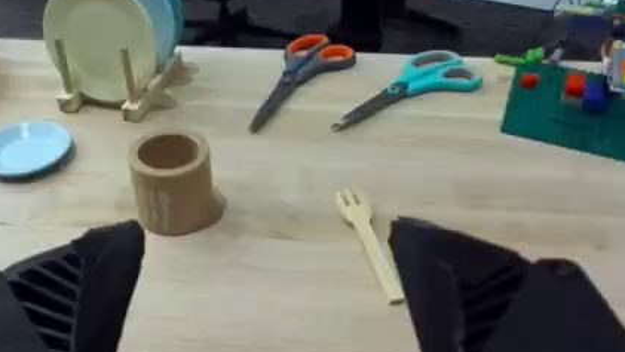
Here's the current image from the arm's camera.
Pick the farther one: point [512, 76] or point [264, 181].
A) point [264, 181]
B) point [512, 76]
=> B
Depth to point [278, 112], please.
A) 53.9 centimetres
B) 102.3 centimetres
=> A
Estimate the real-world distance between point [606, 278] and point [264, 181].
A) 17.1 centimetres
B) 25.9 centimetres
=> B
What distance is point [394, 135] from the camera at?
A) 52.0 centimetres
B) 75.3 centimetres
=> A
